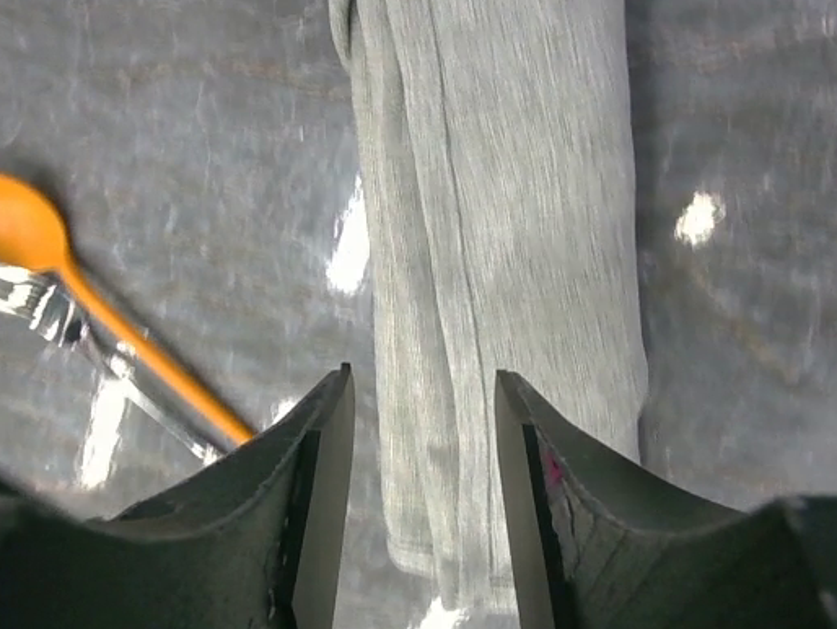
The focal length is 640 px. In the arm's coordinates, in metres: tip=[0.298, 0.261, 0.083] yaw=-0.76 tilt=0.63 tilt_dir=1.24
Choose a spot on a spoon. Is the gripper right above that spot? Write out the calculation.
Spoon: pixel (2, 214)
Going straight down, the gripper lands at: (475, 311)
Gap right in the image: about -0.194 m
Gap up in the image: about 0.021 m
Image right, in the arm's axes = (cos(yaw), sin(yaw)) = (cos(-0.76), sin(-0.76)) = (0.725, -0.689)
Image up, in the arm's axes = (-sin(yaw), cos(yaw)) = (0.689, 0.725)
Move = gap right * image right + gap up * image up = -0.194 * (0.725, -0.689) + 0.021 * (0.689, 0.725) = (-0.126, 0.149) m
Target = tip + move = (0.298, 0.261) + (-0.126, 0.149) = (0.172, 0.410) m
Length of the move = sqrt((-0.126)^2 + 0.149^2) = 0.195 m
Lined up (within 0.02 m)? 0.195 >= 0.02, so no
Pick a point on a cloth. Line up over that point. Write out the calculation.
Cloth: pixel (476, 17)
Going straight down, the gripper lands at: (475, 311)
Gap right in the image: about 0.001 m
Gap up in the image: about 0.085 m
Image right, in the arm's axes = (cos(yaw), sin(yaw)) = (cos(-0.76), sin(-0.76)) = (0.725, -0.689)
Image up, in the arm's axes = (-sin(yaw), cos(yaw)) = (0.689, 0.725)
Move = gap right * image right + gap up * image up = 0.001 * (0.725, -0.689) + 0.085 * (0.689, 0.725) = (0.059, 0.061) m
Target = tip + move = (0.298, 0.261) + (0.059, 0.061) = (0.357, 0.322) m
Length of the move = sqrt(0.059^2 + 0.061^2) = 0.085 m
Already lined up (within 0.02 m)? 0.085 >= 0.02, so no
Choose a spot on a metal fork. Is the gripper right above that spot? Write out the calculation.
Metal fork: pixel (8, 290)
Going straight down, the gripper lands at: (475, 311)
Gap right in the image: about -0.218 m
Gap up in the image: about -0.017 m (measured in the arm's xy plane; from this camera angle, the point appears above the landing spot)
Image right, in the arm's axes = (cos(yaw), sin(yaw)) = (cos(-0.76), sin(-0.76)) = (0.725, -0.689)
Image up, in the arm's axes = (-sin(yaw), cos(yaw)) = (0.689, 0.725)
Move = gap right * image right + gap up * image up = -0.218 * (0.725, -0.689) + (-0.017) * (0.689, 0.725) = (-0.170, 0.138) m
Target = tip + move = (0.298, 0.261) + (-0.170, 0.138) = (0.128, 0.399) m
Length of the move = sqrt((-0.170)^2 + 0.138^2) = 0.219 m
Lined up (within 0.02 m)? 0.219 >= 0.02, so no
